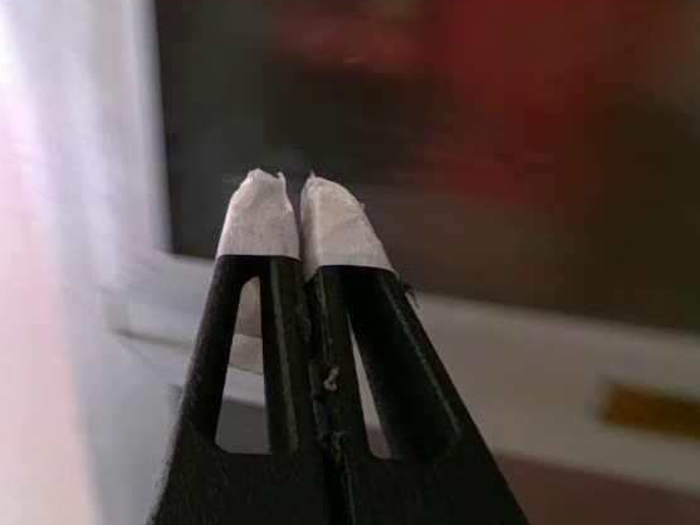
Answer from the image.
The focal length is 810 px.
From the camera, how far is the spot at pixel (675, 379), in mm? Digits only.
409
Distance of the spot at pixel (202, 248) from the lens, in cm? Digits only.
40.2
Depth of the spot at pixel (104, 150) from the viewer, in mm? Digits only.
369
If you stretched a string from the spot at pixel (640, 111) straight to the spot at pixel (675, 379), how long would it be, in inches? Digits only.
5.5
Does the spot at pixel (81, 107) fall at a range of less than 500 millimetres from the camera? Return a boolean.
true
